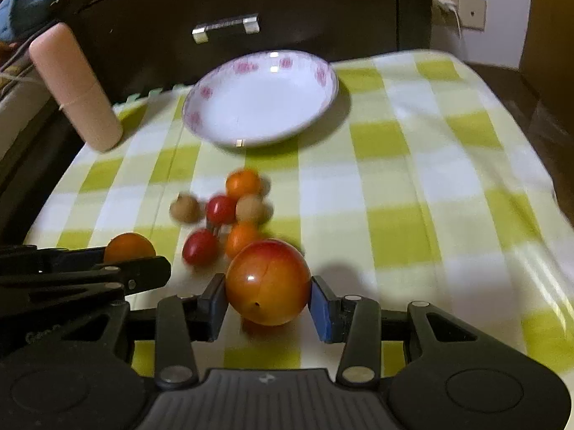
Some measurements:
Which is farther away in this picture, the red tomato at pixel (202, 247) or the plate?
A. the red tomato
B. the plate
B
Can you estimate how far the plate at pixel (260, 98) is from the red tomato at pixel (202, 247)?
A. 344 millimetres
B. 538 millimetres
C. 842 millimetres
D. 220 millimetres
D
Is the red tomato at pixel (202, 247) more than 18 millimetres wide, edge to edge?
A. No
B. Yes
B
